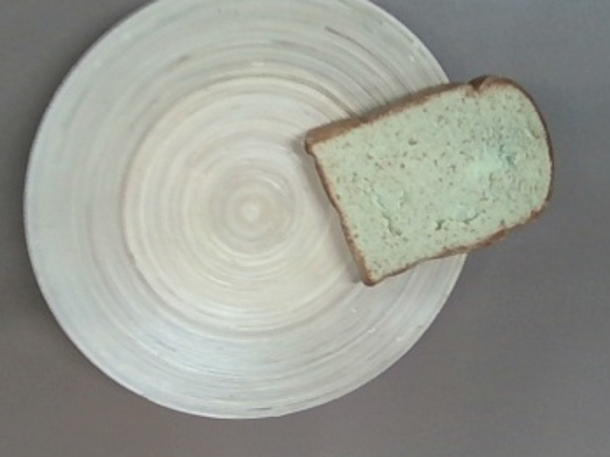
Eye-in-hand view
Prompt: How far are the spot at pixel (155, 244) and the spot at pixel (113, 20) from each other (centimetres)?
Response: 14.9 centimetres

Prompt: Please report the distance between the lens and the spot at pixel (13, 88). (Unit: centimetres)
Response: 43.2 centimetres

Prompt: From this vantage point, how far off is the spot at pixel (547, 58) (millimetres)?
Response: 513 millimetres

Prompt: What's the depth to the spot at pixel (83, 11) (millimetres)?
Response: 431 millimetres

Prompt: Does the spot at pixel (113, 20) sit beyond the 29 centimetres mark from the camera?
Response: yes

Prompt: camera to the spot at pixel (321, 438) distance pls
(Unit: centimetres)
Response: 56.3 centimetres

